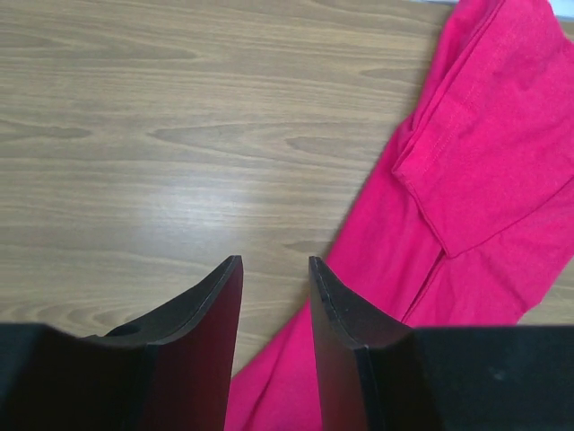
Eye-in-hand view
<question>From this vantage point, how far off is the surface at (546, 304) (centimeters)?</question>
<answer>34 cm from the camera.</answer>
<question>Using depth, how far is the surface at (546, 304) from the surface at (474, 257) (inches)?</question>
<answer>approx 4 in</answer>
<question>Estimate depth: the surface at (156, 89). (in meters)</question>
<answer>Close to 0.31 m.</answer>
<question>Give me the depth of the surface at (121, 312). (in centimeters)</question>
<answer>It's roughly 31 cm from the lens.</answer>
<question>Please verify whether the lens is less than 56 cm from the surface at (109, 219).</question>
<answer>yes</answer>
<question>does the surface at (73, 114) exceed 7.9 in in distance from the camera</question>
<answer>yes</answer>
